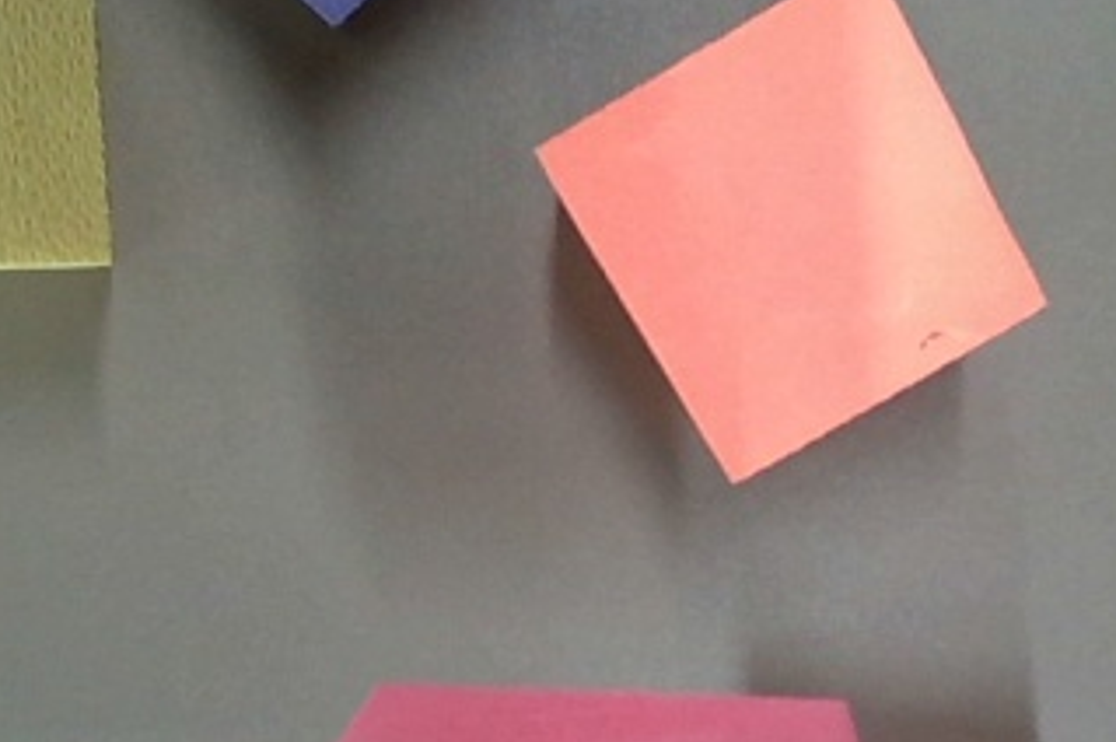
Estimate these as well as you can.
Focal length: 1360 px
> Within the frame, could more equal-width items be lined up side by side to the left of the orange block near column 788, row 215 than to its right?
yes
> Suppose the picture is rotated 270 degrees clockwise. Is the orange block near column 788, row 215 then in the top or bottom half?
top
